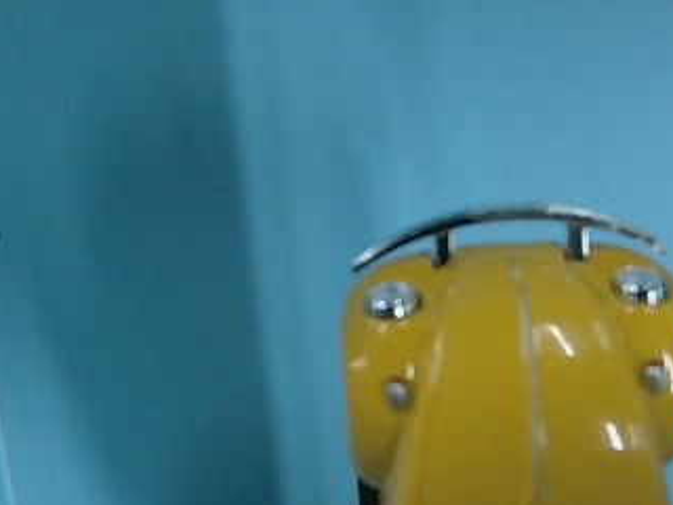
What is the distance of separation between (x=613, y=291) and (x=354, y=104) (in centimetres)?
7.8

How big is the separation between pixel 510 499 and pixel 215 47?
0.113m

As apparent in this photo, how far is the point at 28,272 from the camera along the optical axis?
21.1cm

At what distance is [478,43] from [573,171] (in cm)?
3.2

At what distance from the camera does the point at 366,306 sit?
5.30 inches

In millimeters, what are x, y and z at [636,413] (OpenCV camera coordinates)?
(38, 21, 121)

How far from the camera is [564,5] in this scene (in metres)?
0.183

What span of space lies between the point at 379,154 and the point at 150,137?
46 millimetres

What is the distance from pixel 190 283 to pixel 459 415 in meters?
0.099

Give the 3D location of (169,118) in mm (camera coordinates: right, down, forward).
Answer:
(-33, -27, 198)

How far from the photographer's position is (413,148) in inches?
7.66

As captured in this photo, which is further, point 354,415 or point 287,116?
point 287,116

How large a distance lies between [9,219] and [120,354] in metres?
0.036

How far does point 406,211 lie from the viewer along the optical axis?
0.198 metres

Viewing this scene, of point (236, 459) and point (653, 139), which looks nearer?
point (653, 139)

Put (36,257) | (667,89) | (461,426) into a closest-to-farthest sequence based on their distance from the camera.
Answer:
(461,426)
(667,89)
(36,257)

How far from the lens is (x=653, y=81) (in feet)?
0.608

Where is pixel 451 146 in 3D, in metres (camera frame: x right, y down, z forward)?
(0.023, -0.021, 0.193)

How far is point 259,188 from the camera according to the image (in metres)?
0.200

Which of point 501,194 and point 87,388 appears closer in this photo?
point 501,194

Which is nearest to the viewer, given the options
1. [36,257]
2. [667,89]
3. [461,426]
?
[461,426]

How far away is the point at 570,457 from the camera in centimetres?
11.7

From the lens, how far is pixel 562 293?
0.127 meters
